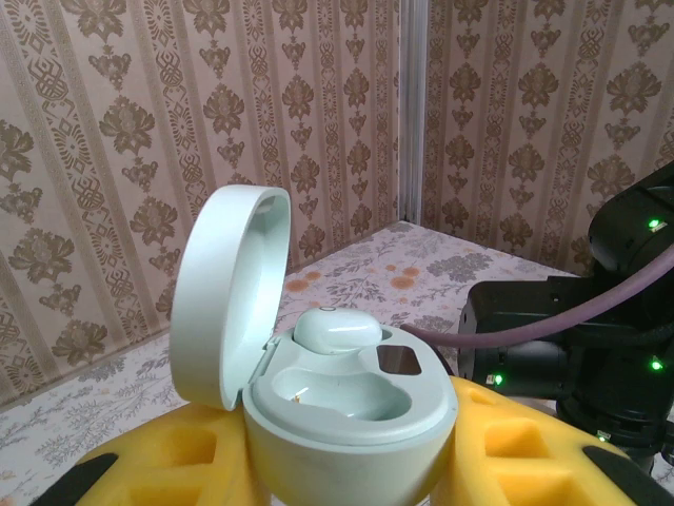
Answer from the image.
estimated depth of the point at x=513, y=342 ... 22 cm
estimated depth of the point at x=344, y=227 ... 88 cm
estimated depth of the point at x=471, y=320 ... 25 cm
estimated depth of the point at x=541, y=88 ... 69 cm
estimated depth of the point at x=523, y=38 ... 69 cm
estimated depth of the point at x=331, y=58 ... 72 cm
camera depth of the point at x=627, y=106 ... 62 cm
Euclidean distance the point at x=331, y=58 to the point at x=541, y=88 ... 37 cm
